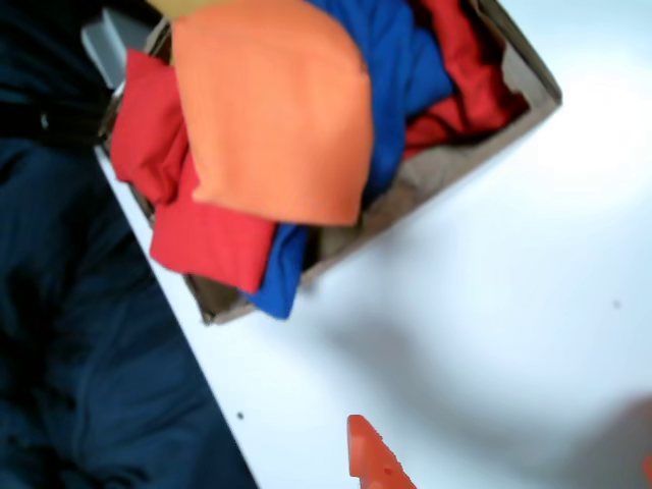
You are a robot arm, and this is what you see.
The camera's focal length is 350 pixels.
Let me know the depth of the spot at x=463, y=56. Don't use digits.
Fourteen centimetres
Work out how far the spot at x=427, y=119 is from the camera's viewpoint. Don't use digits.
Sixteen centimetres
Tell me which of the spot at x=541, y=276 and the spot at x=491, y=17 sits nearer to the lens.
The spot at x=491, y=17
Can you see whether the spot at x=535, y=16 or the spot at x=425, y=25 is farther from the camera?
The spot at x=535, y=16
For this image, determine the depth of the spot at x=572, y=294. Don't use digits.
Nineteen centimetres
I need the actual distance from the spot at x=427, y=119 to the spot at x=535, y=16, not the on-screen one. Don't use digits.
Nine centimetres
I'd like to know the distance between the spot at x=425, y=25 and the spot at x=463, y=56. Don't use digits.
Two centimetres
